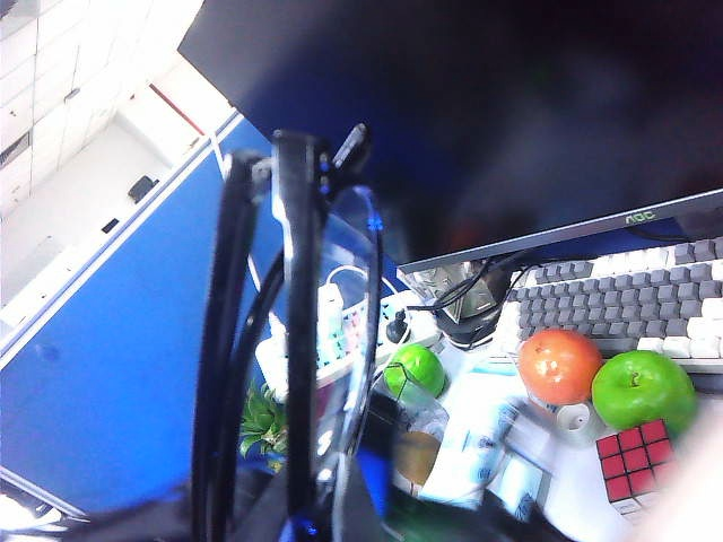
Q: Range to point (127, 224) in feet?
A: 2.3 feet
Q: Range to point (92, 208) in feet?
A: 20.5 feet
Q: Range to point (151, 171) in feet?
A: 21.9 feet
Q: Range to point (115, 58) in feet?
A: 18.6 feet
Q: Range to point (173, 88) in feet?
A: 22.5 feet
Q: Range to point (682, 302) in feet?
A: 1.6 feet
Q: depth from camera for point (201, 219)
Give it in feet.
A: 2.5 feet
